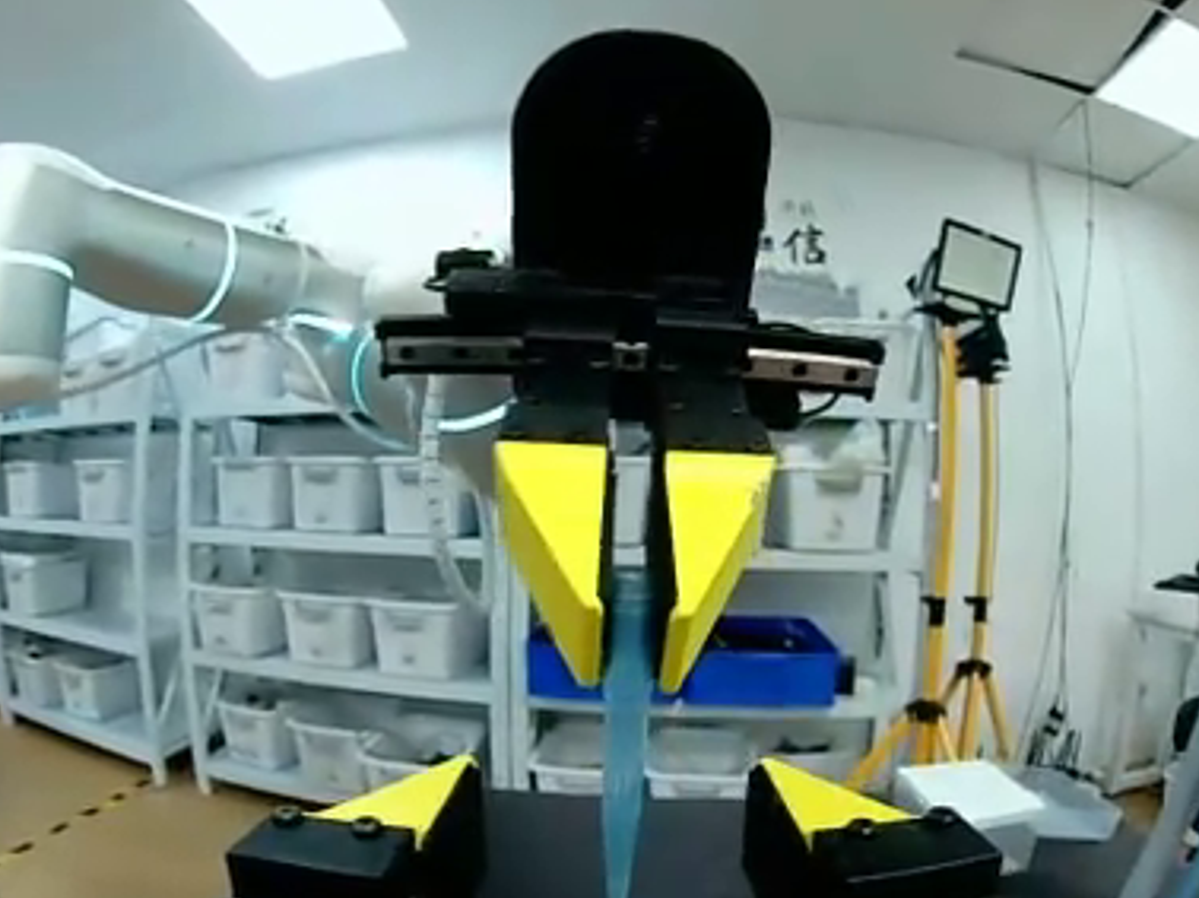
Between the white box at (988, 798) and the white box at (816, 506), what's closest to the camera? white box at (988, 798)
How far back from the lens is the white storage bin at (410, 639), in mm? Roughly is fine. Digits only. 1868
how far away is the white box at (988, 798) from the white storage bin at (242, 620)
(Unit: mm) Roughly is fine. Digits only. 2068
